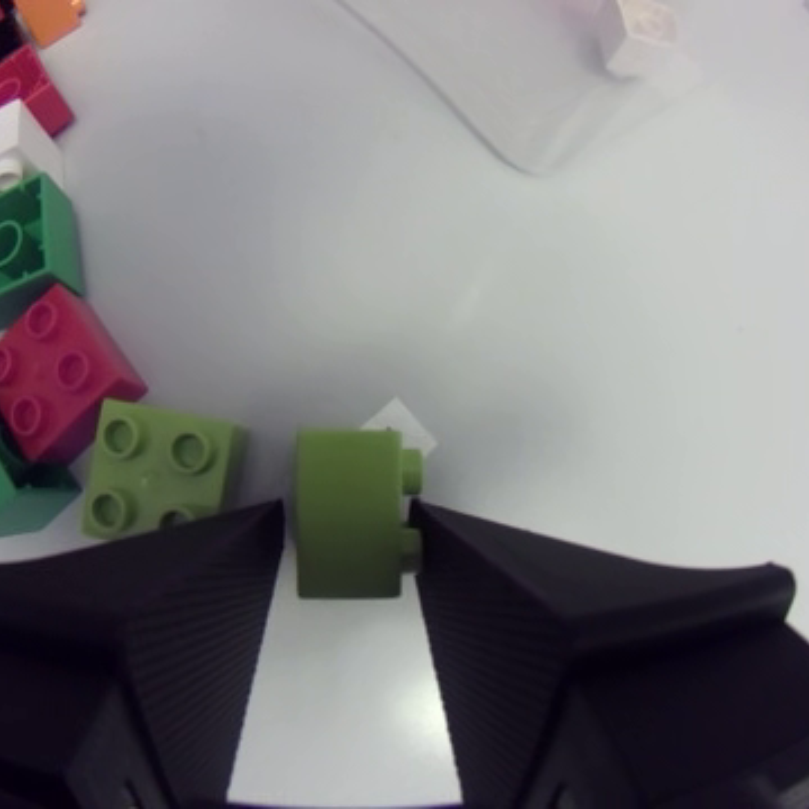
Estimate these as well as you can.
the light green brick, width
In millimeters, please. No need to be exact.
About 19 mm.
Along the viewing direction, how far away is the light green brick (millimeters)? No need to be exact.
About 86 mm.
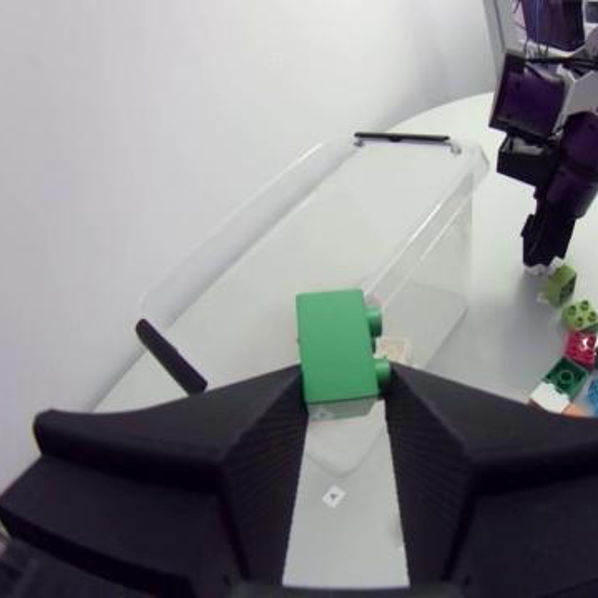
the green brick, width
In millimeters, please. No need to be exact.
About 21 mm.
Along the viewing direction, how far away is the green brick (millimeters)? No need to be exact.
About 103 mm.
